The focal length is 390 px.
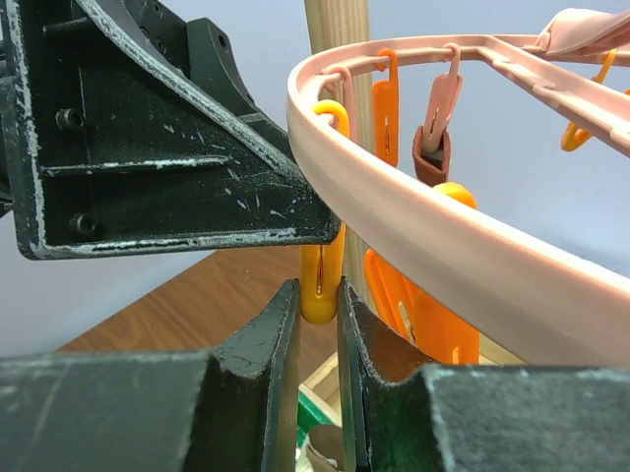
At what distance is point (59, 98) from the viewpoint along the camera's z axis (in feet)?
0.363

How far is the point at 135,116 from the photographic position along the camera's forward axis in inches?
4.49

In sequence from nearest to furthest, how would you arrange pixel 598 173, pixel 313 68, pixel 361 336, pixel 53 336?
pixel 361 336
pixel 313 68
pixel 598 173
pixel 53 336

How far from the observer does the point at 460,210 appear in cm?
6.7

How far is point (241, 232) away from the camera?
0.363 feet

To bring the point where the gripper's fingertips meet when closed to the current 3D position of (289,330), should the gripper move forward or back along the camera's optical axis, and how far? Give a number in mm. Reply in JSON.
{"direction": "back", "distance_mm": 55}

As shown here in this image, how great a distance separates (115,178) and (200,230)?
32mm

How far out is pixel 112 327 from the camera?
641 millimetres

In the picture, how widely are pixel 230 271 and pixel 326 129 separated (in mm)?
655

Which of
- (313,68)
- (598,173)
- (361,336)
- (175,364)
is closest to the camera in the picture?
(175,364)

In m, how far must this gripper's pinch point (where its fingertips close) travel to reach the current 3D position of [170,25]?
0.135

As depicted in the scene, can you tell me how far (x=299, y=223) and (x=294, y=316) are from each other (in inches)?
1.01

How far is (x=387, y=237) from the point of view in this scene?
0.269 ft

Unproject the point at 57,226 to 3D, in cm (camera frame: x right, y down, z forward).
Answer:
(-7.5, -0.4, 10.8)

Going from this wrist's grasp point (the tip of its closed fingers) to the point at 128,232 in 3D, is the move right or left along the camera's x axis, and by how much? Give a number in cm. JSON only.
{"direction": "left", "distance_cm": 5.7}

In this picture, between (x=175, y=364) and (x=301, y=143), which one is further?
(x=301, y=143)

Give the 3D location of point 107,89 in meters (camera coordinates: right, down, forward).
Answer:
(-0.065, -0.046, 0.115)

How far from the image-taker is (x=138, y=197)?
0.379ft

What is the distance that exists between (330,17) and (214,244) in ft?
0.676

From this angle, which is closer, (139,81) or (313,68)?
(139,81)

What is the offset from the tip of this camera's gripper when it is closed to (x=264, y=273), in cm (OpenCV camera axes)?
(-10.6, 4.0, 55.9)

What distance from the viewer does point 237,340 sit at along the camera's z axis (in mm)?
87

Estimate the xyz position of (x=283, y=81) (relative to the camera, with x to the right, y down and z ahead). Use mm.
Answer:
(-80, -331, 793)

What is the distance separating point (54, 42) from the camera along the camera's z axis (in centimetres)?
11.0

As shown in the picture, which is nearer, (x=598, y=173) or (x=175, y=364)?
(x=175, y=364)

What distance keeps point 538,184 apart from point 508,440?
70.1 cm
